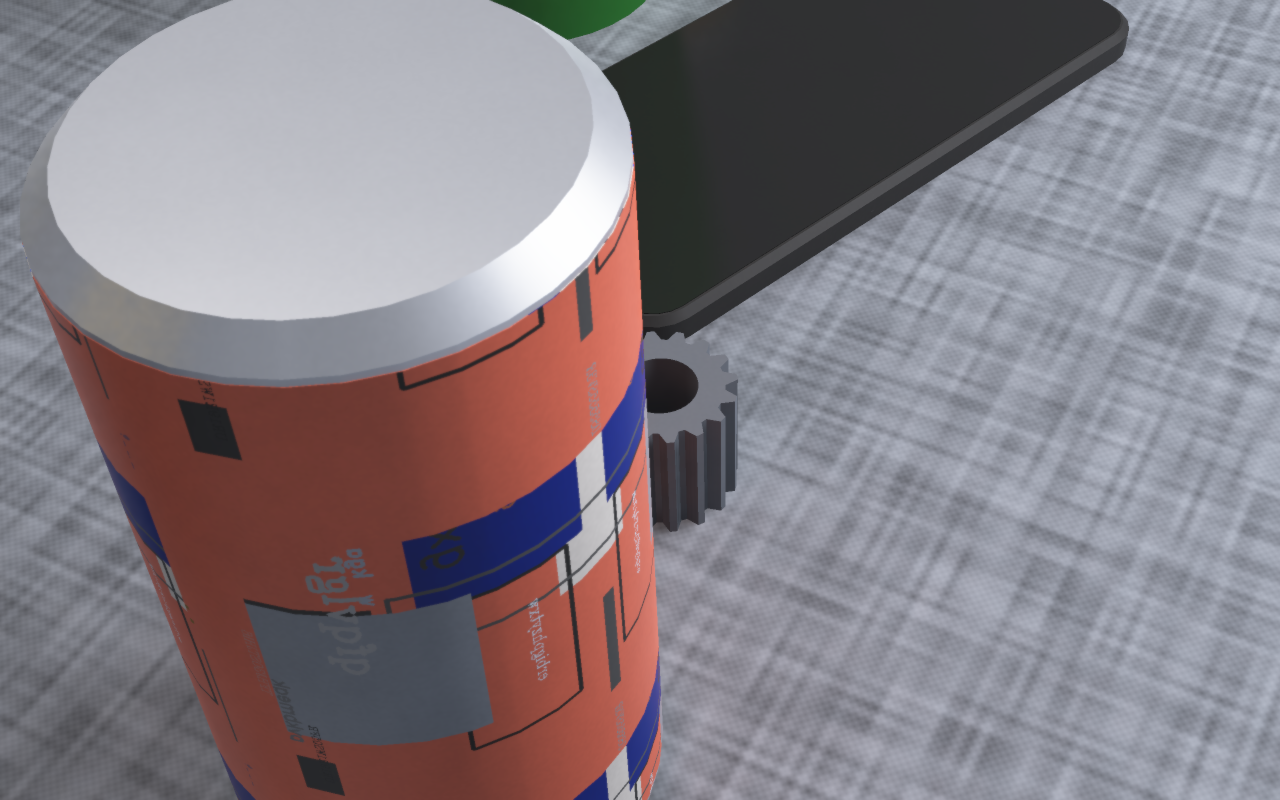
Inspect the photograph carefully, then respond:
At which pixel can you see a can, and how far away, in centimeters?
[372,390], 16.9 centimeters

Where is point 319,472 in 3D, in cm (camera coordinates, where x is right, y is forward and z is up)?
(-3.2, 17.6, -0.7)

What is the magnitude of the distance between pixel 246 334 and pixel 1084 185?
0.239m

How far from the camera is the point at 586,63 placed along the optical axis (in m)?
0.196

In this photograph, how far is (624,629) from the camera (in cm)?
22.6

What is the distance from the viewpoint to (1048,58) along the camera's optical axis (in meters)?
0.380

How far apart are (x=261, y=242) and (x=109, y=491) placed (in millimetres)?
156

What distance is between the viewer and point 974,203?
14.18 inches

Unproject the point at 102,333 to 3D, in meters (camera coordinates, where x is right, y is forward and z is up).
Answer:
(-0.053, 0.171, 0.007)

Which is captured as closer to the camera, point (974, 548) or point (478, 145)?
point (478, 145)

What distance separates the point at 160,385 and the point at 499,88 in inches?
1.94

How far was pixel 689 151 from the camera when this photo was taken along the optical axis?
362 mm

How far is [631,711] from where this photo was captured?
0.787 feet

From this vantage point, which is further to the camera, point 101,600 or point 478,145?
point 101,600

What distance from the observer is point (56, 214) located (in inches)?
7.02

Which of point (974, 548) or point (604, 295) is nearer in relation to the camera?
point (604, 295)

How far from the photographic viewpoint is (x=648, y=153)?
362 mm

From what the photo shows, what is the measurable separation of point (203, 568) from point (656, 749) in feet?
0.297
